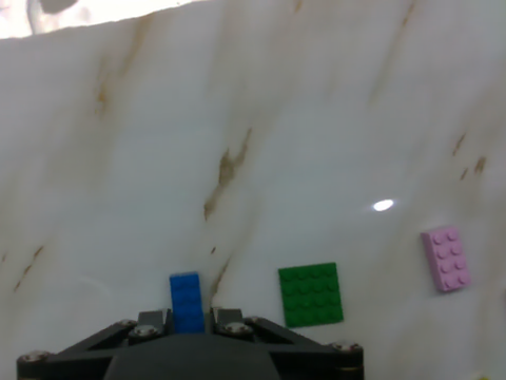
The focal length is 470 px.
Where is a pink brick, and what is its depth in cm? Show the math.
Pixel: (446, 259)
Edge pixels: (438, 228), (455, 289)
Span in pixels = sqrt((455 - 438)^2 + (289 - 228)^2) = 63 px
True span: about 3.5 cm
Depth = focal length * true span / span in pixels = 470 * 3.5 / 63 = 26.1 cm
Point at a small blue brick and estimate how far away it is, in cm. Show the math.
Pixel: (187, 301)
Edge pixels: (171, 304), (202, 301)
Span in pixels = sqrt((202 - 171)^2 + (304 - 301)^2) = 31 px
True span: about 1.6 cm
Depth = focal length * true span / span in pixels = 470 * 1.6 / 31 = 24.3 cm
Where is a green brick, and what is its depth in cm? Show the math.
Pixel: (312, 293)
Edge pixels: (307, 265), (314, 326)
Span in pixels = sqrt((314 - 307)^2 + (326 - 265)^2) = 61 px
True span: about 3.3 cm
Depth = focal length * true span / span in pixels = 470 * 3.3 / 61 = 25.4 cm
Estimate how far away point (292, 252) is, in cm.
26.6
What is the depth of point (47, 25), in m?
0.26
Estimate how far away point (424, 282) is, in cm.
26.8
